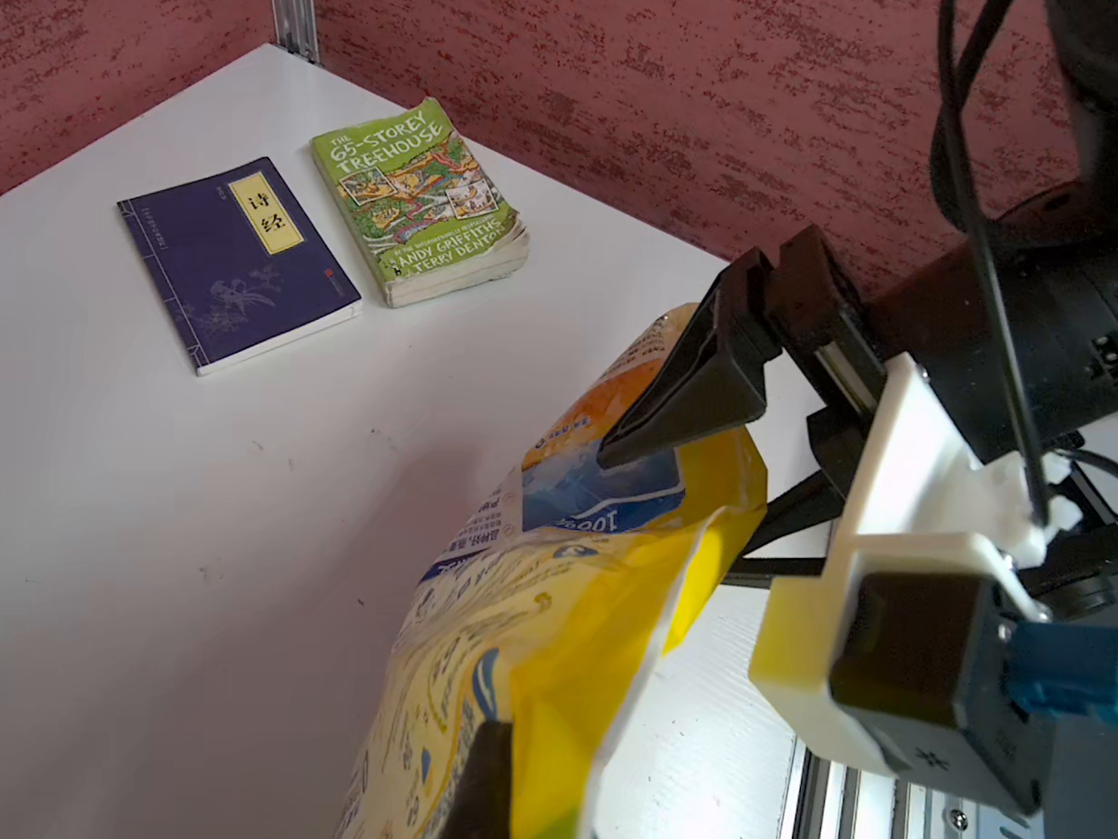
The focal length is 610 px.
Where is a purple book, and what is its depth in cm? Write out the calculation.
Position in the image: (253, 284)
Opposite edges: (160, 294), (312, 224)
Span in the image = √((312 - 160)² + (294 - 224)²) = 167 px
True span ≈ 12.8 cm
Depth = focal length × true span / span in the image = 610 × 12.8 / 167 = 46.8 cm
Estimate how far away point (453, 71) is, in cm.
69.4
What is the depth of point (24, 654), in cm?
33.1
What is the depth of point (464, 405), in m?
0.467
